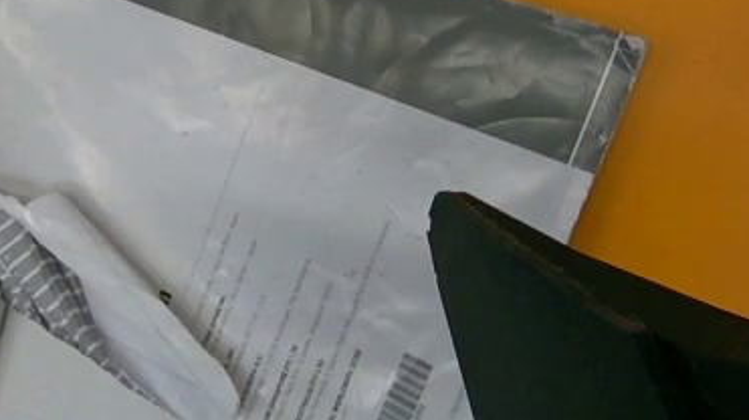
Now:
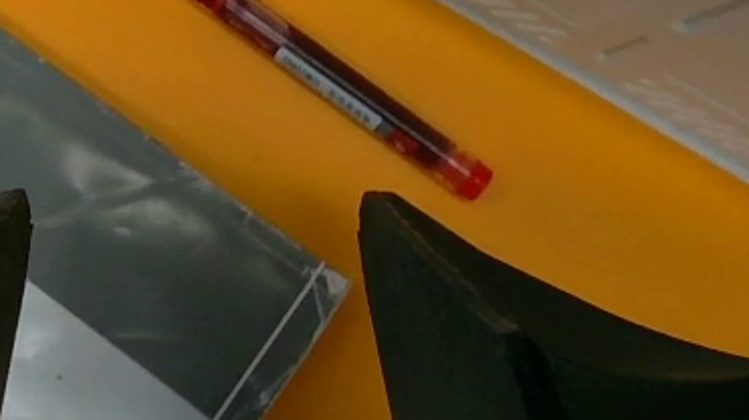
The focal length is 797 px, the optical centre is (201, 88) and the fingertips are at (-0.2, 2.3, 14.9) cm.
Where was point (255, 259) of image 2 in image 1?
[568, 44]
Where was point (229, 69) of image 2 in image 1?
out of view
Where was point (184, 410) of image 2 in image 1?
[545, 162]
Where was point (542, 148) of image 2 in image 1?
out of view
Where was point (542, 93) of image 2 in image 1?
out of view
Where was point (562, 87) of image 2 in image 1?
out of view
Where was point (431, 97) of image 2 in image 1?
out of view
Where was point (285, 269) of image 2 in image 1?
[593, 44]
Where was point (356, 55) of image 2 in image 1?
out of view
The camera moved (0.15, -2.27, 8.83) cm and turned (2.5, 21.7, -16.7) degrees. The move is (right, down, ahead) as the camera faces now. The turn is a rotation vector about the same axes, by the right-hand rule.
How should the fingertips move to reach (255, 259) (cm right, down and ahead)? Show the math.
Match in image 1: (568, 44)
Lens distortion: small
With the camera's turn undone = (568, 44) rotated by (-2.5, -21.7, 16.7) degrees = (240, 137)
Parallax in y = 137 - 259 = -122 px
Pixels from centre = 137 - 88 = 49 px
Depth = (focal length * move down - pixels from centre * move ahead) / parallax = (797 * (-2.27) - 49 * 8.83) / (-122) = (-1809.19 - 432.67) / (-122) = -2241.86 / (-122) = 18.4 cm
Right of the camera = (x - centre x) * depth / focal length = (255 - 201) * 18.4 / 797 = 1.2 cm
Down from the camera = (y - centre y) * depth / focal length = (259 - 88) * 18.4 / 797 = 3.9 cm
From the fingertips = (right, down, depth) - fingertips = (1.2, 3.9, 18.4) - (-0.2, 2.3, 14.9) = (1.4, 1.6, 3.5) cm
Between the fingers? no
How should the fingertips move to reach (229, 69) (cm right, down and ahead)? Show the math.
Match in image 1: out of view, so can't triangulate
Depth by eye ~ 19.8 cm
Right of the camera = (x - centre x) * depth / focal length = (229 - 201) * 19.8 / 797 = 0.7 cm
Down from the camera = (y - centre y) * depth / focal length = (69 - 88) * 19.8 / 797 = -0.5 cm
From the fingertips = (right, down, depth) - fingertips = (0.7, -0.5, 19.8) - (-0.2, 2.3, 14.9) = (0.9, -2.8, 4.9) cm
Between the fingers? no
